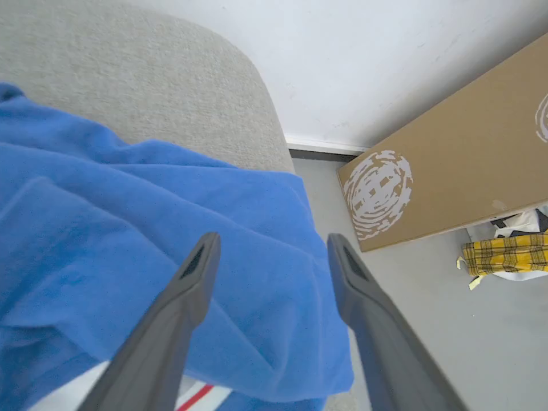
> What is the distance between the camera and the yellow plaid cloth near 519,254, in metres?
0.791 m
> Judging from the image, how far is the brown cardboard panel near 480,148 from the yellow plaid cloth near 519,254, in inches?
19.8 in
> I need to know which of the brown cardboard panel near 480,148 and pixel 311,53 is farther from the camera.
the brown cardboard panel near 480,148
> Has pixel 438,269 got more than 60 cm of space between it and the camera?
yes
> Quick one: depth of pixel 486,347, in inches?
32.7 in
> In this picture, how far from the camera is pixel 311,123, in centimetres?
63.3 cm
